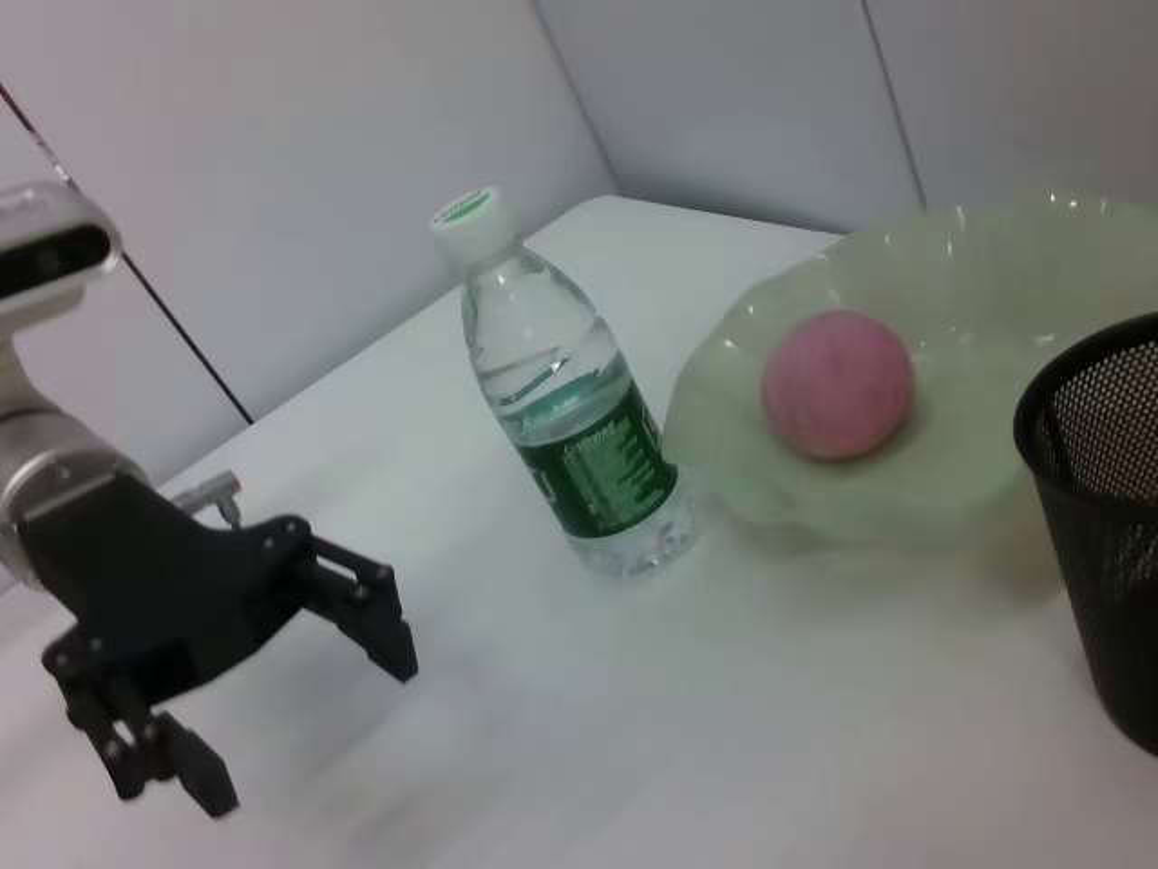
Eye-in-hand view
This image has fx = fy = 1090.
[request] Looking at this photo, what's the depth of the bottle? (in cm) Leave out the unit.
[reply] 43.5
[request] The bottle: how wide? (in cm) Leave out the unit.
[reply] 5.7
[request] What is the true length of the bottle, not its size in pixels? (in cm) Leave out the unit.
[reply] 18.2
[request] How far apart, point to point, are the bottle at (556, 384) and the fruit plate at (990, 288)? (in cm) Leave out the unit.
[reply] 21.7
